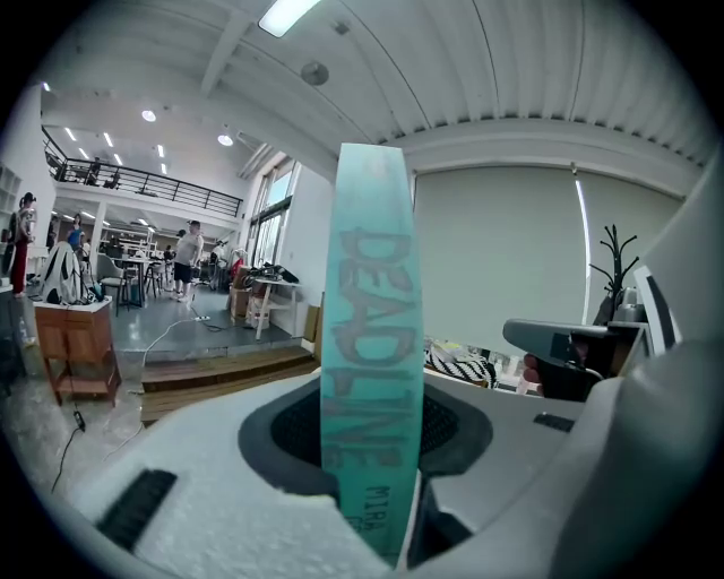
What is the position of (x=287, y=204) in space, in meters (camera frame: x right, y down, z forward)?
(-1.802, -2.058, 3.702)

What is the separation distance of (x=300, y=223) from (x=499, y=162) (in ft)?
9.613

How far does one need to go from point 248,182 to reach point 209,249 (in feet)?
10.670

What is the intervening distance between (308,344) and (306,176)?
3054 millimetres

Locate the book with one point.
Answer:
(370, 329)

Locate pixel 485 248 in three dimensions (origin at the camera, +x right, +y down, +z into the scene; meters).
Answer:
(1.141, -0.368, 1.334)

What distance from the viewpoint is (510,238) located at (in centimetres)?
119.4

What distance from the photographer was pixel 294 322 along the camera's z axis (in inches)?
87.34

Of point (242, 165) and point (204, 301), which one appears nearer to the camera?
point (204, 301)

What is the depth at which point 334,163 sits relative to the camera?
2124 mm

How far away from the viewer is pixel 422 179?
68.17 inches

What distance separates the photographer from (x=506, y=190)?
47.18 inches

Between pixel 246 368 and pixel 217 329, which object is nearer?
pixel 246 368

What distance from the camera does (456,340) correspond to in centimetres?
143.3

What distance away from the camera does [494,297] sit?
1.264m

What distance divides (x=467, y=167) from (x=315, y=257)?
7.348 feet

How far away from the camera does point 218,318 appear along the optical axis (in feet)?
7.431

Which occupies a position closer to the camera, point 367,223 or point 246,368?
point 367,223
